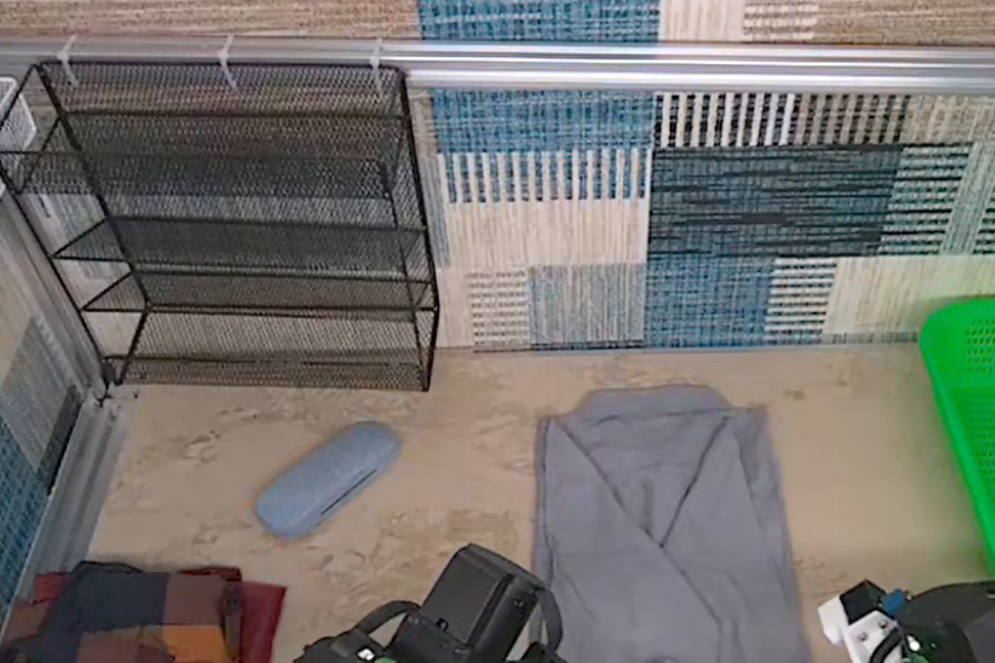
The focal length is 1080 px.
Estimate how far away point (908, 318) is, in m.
1.256
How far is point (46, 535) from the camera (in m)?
1.151
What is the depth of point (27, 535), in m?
1.137
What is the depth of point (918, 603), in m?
0.686
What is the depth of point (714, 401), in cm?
119.4
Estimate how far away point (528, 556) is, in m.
1.064
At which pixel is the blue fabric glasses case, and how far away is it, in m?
(354, 458), 1.115 m
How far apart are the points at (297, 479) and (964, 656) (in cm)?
69.9
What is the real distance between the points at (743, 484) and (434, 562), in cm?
31.9
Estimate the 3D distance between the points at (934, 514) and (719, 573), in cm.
24.6
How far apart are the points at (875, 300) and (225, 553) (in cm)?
76.2
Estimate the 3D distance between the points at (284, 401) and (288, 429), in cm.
3.6
